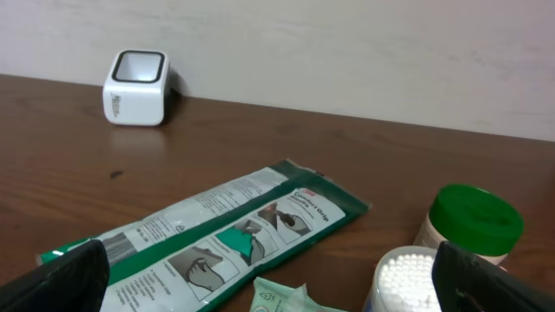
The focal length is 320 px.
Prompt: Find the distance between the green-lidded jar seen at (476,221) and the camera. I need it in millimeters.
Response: 256 millimeters

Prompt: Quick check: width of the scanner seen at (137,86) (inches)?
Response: 3.6 inches

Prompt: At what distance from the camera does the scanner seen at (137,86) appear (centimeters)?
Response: 47.4 centimeters

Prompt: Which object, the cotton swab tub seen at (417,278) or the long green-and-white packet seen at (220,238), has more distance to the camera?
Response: the long green-and-white packet

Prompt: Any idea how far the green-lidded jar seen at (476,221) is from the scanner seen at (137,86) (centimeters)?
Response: 44.6 centimeters

